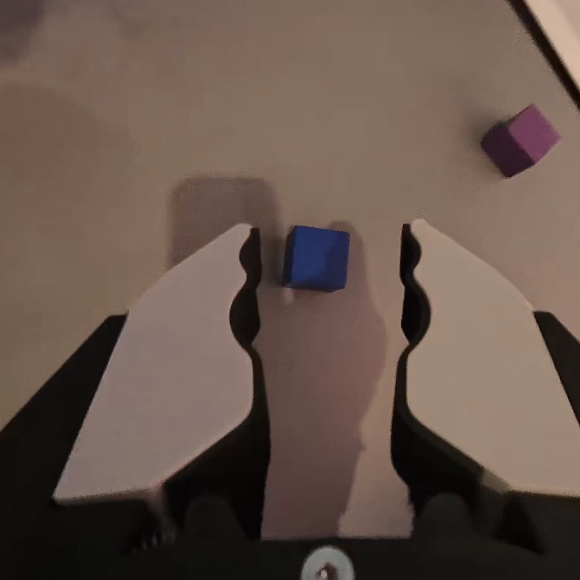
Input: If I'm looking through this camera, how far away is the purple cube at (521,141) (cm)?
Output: About 22.5 centimeters.
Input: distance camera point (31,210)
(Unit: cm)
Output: I'd estimate 20.9 centimeters.
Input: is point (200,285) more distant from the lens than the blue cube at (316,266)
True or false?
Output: false
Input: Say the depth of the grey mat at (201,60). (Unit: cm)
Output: Maybe 22.7 centimeters.
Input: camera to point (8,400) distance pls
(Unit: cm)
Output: Looks like 20.1 centimeters.
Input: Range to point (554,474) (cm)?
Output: 6.3 centimeters, roughly.
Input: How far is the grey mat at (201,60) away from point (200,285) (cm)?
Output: About 16.9 centimeters.
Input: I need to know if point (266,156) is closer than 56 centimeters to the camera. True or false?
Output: true
